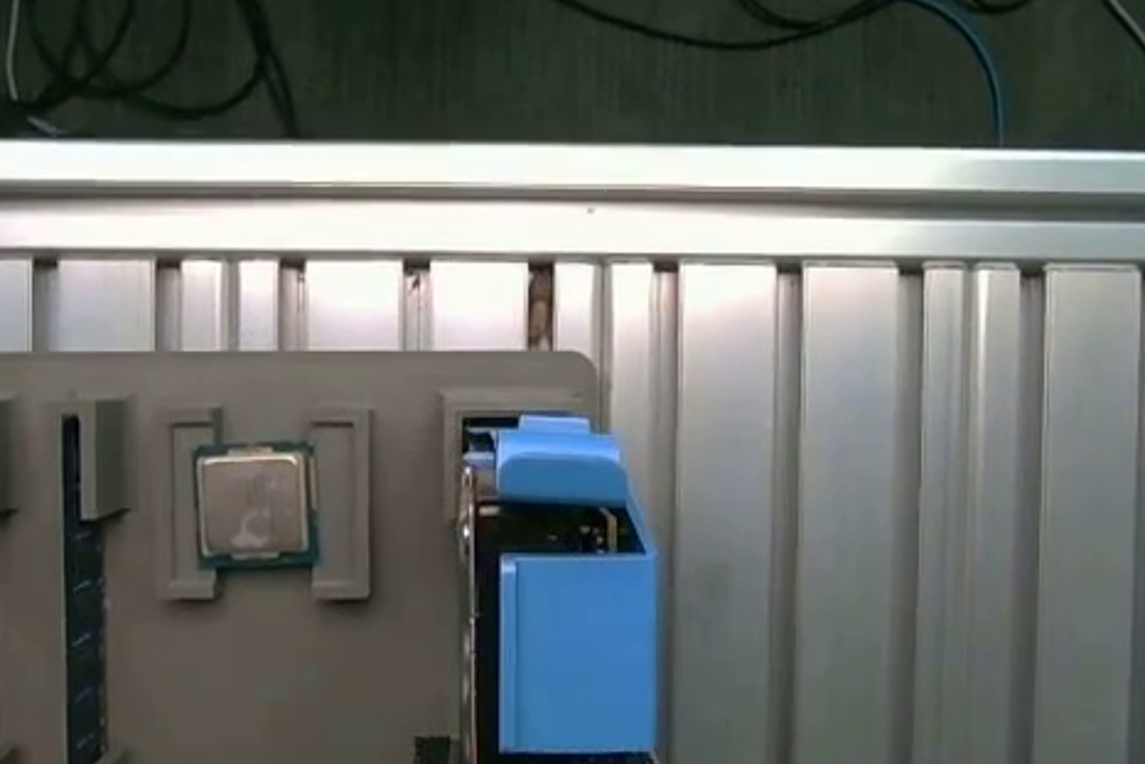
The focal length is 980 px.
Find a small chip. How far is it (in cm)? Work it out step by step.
Pixel: (256, 519)
Endpoints: (253, 445), (257, 563)
Span in the image = √((257 - 253)² + (563 - 445)²) = 118 px
Real span ≈ 3.6 cm
Depth = focal length · real span / span in the image = 980 · 3.6 / 118 = 29.9 cm
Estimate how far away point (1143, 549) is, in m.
0.315
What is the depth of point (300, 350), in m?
0.305
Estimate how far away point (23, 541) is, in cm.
30.4
